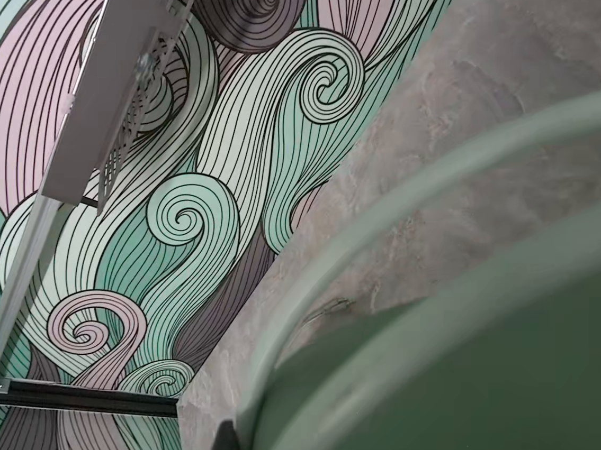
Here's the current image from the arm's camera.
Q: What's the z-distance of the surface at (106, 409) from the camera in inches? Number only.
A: 27.8
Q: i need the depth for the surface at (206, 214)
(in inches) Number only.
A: 23.5
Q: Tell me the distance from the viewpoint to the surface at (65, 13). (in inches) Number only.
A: 14.9
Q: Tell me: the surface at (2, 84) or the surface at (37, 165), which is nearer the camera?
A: surface at (2, 84)
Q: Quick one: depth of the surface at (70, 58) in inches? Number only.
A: 15.8
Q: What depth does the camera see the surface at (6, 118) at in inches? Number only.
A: 15.8
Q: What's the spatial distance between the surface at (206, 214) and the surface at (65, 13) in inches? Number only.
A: 12.8
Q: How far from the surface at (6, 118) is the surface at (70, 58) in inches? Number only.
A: 4.4
